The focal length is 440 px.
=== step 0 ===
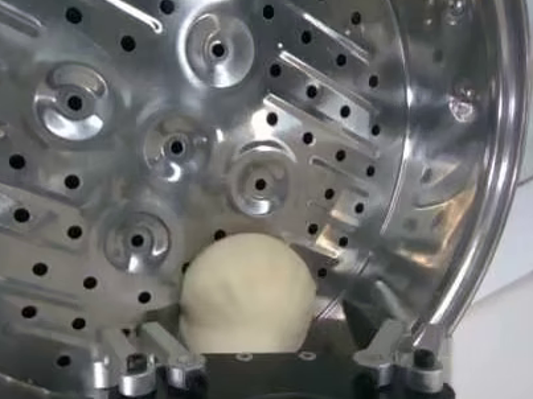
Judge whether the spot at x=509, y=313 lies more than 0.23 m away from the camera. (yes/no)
Yes

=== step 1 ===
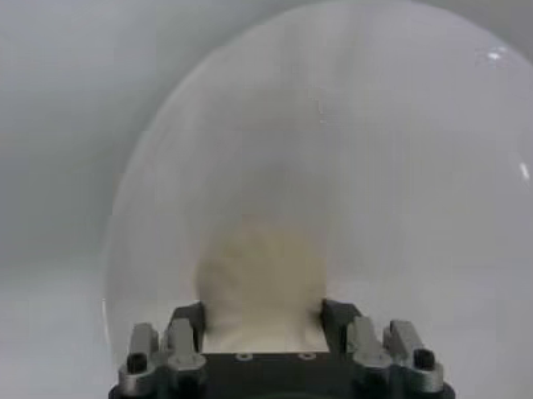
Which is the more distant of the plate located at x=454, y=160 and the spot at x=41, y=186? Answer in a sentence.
The more distant is the plate located at x=454, y=160.

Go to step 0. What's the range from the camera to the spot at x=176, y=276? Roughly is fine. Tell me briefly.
0.23 m, roughly.

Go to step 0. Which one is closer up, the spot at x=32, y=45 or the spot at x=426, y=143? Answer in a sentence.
The spot at x=32, y=45 is closest.

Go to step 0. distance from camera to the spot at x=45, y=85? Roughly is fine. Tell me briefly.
About 0.19 m.

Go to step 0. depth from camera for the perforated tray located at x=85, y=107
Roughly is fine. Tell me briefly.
0.19 m or so.

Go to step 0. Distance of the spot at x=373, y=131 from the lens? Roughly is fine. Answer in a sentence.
It's about 0.26 m away.

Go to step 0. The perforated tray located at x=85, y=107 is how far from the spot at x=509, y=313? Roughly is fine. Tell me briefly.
Around 0.55 m.

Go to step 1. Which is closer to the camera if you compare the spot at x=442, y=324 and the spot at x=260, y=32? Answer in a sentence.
Pretty sure it's the spot at x=260, y=32.

